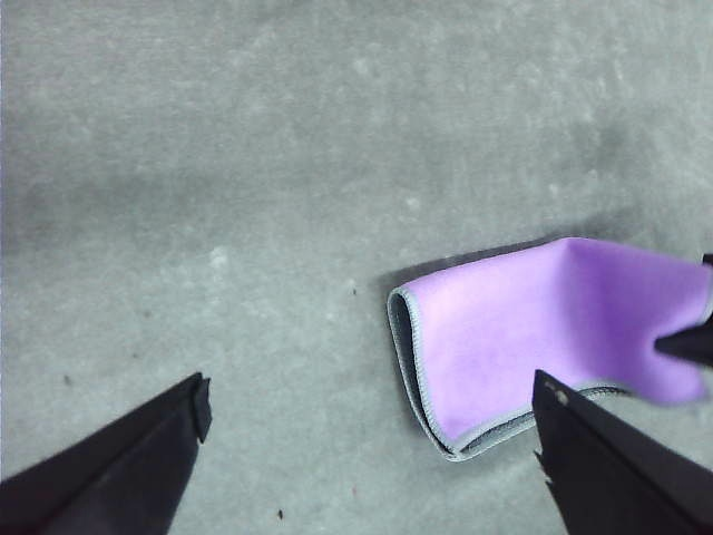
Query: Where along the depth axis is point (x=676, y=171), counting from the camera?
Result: It's about 46.2 cm away.
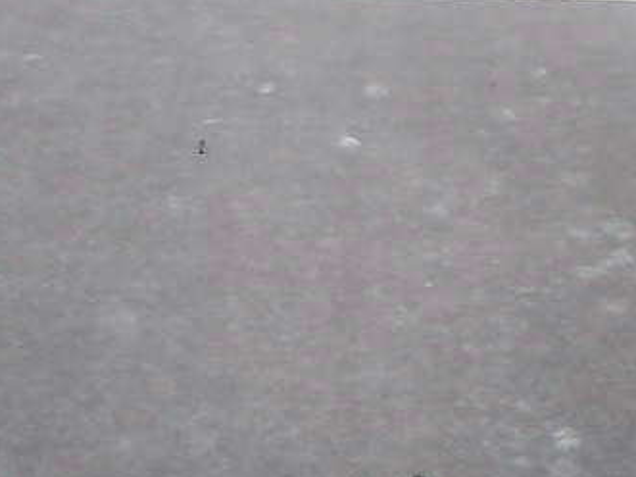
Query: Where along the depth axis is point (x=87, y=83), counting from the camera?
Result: It's about 53.9 cm away.
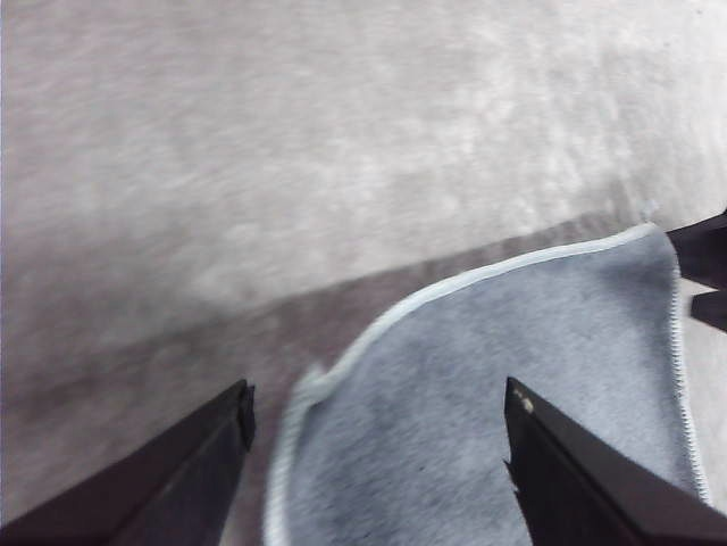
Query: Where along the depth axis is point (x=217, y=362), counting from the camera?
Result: It's about 14.0 cm away.
